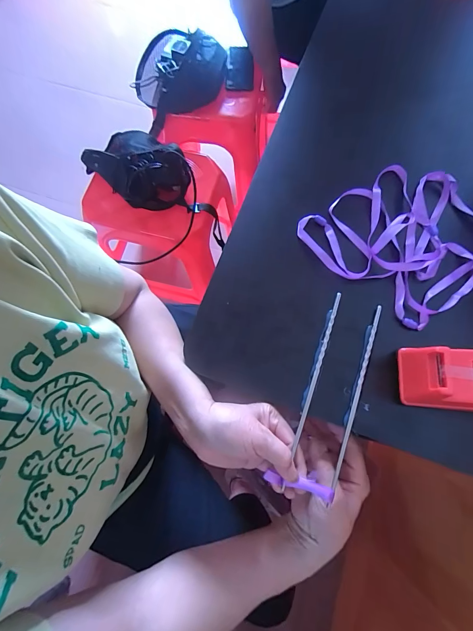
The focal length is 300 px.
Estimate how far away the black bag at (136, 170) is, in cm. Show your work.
Endpoints: (84, 150), (187, 192)
Real span ≈ 26.0 cm
Apparent span = sqrt((187 - 84)^2 + (192 - 150)^2) = 111 px
Depth = focal length * real span / apparent span = 300 * 26.0 / 111 = 70.3 cm
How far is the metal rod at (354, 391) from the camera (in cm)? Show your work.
Endpoints: (378, 305), (331, 491)
Real span ≈ 21.1 cm
Apparent span = sqrt((378 - 331)^2 + (491 - 305)^2) = 192 px
Depth = focal length * real span / apparent span = 300 * 21.1 / 192 = 33.0 cm
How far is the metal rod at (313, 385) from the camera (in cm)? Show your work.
Endpoints: (338, 293), (291, 454)
Real span ≈ 18.6 cm
Apparent span = sqrt((338 - 291)^2 + (454 - 293)^2) = 168 px
Depth = focal length * real span / apparent span = 300 * 18.6 / 168 = 33.2 cm
